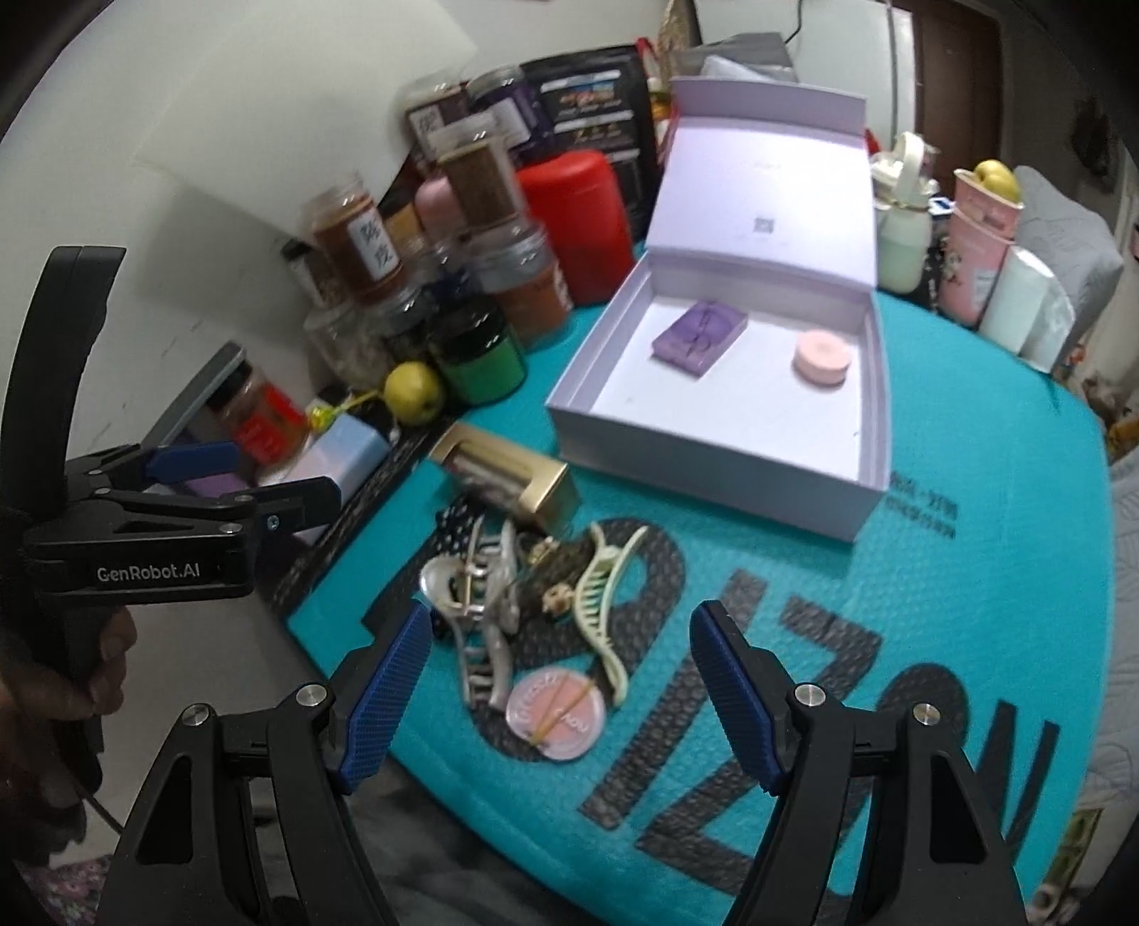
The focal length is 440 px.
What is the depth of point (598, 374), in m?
0.344
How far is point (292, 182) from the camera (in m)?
0.256
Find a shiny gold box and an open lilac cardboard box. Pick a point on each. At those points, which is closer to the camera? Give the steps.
Shiny gold box: pixel (520, 478), depth ≈ 27.5 cm
Open lilac cardboard box: pixel (712, 456), depth ≈ 24.8 cm
Comparison: 24.8 < 27.5
Closer: open lilac cardboard box
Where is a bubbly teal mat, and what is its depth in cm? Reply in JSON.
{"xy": [926, 570], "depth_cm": 21.3}
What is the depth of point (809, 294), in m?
0.328
